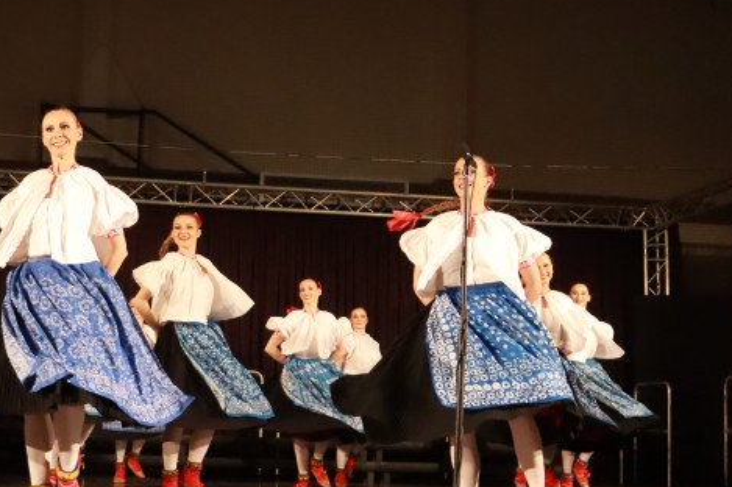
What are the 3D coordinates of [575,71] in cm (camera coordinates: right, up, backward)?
(219, 182, -1334)

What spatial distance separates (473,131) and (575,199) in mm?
1239

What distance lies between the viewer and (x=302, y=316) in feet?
27.6

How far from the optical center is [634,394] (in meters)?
11.7

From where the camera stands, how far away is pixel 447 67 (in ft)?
42.9

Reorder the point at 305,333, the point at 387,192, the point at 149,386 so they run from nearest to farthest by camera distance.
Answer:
1. the point at 149,386
2. the point at 305,333
3. the point at 387,192

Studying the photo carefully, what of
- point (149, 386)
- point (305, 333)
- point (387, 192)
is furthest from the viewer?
point (387, 192)

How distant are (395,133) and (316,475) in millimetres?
4964

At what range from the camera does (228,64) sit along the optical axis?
1262cm

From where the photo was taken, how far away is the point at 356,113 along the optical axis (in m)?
12.8

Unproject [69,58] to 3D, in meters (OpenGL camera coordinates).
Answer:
(-2.97, 1.85, -12.18)

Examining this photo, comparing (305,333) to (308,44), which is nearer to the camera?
(305,333)

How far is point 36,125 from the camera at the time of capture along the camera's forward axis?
12.1 meters

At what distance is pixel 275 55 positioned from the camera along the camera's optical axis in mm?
12765

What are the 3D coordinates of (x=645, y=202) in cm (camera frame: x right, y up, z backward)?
(278, 42, -1279)

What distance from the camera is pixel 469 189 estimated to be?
3830 mm

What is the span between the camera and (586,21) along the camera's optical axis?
13454 mm

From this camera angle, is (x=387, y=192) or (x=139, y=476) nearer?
(x=139, y=476)

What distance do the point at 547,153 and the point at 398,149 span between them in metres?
1.56

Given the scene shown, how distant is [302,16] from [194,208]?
7.84ft

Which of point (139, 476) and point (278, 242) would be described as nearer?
point (139, 476)

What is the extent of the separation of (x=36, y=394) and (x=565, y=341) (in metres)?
4.76

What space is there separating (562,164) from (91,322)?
9.41 metres
